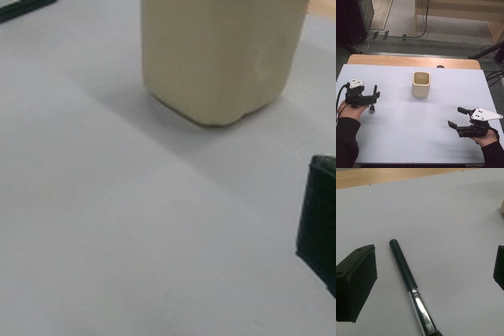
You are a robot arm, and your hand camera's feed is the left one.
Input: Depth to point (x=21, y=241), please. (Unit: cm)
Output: about 22.1 centimeters
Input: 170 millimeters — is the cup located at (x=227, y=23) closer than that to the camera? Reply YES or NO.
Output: NO
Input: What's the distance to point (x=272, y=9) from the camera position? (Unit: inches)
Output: about 10.0 inches
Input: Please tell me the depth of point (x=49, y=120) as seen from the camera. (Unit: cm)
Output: about 30.1 centimeters
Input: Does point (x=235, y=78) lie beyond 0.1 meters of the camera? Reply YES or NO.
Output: YES
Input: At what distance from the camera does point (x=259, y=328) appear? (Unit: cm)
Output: about 19.0 centimeters
